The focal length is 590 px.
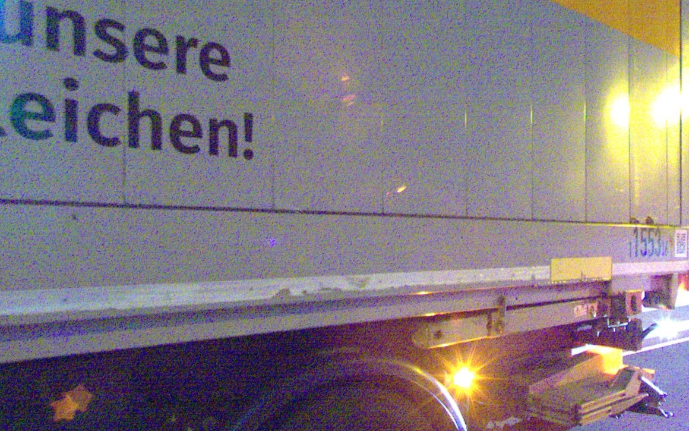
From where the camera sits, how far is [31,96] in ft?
4.44

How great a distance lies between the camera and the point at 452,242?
205 centimetres

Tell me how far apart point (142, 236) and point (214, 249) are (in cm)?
19

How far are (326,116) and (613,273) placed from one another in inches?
69.9

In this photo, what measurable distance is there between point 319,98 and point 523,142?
3.65ft

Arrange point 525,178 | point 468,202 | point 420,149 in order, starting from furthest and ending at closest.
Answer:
point 525,178 → point 468,202 → point 420,149

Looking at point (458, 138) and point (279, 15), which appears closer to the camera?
point (279, 15)

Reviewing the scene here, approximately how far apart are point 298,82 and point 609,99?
1.82m

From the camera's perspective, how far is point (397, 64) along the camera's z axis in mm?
2051

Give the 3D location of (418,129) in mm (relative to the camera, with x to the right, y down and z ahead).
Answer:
(247, -271, 1938)

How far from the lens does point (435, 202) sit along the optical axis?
73.7 inches

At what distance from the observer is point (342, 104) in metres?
1.75

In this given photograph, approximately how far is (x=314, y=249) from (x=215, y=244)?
296mm

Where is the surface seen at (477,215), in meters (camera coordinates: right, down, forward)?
(0.51, 0.00, 2.23)

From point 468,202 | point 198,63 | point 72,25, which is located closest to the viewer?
point 72,25

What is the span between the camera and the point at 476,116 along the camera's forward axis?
2267 millimetres

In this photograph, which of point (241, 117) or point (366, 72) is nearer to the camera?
point (241, 117)

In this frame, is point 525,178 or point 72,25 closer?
point 72,25

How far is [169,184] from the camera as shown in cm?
152

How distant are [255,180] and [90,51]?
500 mm

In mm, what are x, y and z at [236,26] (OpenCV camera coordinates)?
(-299, -509, 1712)

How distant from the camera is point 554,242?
8.22 feet

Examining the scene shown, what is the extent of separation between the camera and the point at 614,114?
110 inches
